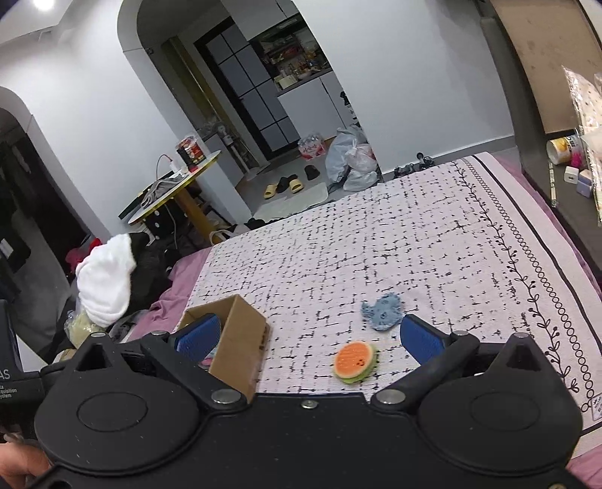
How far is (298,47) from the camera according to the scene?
8.324ft

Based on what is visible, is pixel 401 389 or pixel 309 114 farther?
pixel 309 114

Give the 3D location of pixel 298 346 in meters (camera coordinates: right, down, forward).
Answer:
(-0.017, 0.159, 0.438)

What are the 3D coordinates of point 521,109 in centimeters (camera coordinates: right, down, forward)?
(53.6, -35.2, 48.9)

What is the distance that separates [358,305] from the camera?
1.497 ft

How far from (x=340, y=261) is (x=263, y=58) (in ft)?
10.255

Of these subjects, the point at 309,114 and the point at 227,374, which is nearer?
the point at 227,374

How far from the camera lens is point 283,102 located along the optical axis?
2602mm

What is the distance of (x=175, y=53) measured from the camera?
2658 millimetres

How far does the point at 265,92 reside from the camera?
3029 millimetres

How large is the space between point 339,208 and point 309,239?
0.124 m

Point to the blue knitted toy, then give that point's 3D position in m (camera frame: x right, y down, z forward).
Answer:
[383, 311], at (0.111, 0.093, 0.402)

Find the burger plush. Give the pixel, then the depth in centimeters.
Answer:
(354, 360), 34.4 centimeters

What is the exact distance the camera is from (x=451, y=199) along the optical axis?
0.532 metres

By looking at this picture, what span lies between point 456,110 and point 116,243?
178.6 centimetres

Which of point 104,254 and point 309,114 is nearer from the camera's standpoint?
point 104,254

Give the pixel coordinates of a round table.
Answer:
(176, 187)

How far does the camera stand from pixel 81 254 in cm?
205.4

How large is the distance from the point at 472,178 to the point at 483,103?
1138 mm

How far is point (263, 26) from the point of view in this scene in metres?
2.173

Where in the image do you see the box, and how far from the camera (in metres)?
[238,338], 0.413 metres
